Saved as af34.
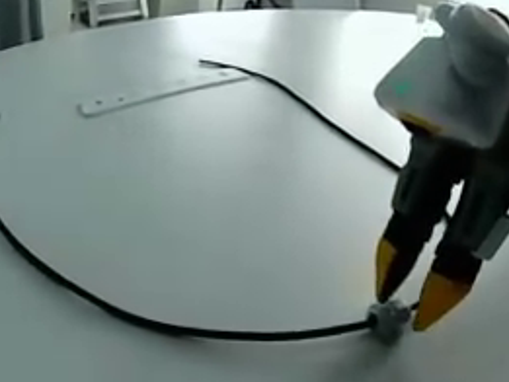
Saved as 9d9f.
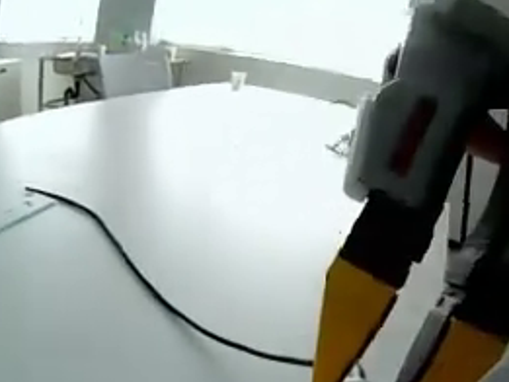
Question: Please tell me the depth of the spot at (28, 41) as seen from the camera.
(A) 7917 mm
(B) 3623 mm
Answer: B

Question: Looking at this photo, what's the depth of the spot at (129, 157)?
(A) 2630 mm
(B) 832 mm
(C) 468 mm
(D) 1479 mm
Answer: B

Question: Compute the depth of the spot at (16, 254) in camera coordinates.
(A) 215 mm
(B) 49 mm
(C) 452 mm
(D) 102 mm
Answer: C

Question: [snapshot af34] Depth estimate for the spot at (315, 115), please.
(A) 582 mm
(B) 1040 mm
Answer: A

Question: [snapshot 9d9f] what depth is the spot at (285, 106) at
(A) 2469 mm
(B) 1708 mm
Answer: B

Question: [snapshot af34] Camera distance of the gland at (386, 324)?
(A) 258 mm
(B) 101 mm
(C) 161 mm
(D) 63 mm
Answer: A

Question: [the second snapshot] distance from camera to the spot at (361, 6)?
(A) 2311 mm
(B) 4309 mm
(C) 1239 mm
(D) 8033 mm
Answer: A

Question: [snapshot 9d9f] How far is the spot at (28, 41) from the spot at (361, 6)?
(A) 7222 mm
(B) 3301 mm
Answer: B

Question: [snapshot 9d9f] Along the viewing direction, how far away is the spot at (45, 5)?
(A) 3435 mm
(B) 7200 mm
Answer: A

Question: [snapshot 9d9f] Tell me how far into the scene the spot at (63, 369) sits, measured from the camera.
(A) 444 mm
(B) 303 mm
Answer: B

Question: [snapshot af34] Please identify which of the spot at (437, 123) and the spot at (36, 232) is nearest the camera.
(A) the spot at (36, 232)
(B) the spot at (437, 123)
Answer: B

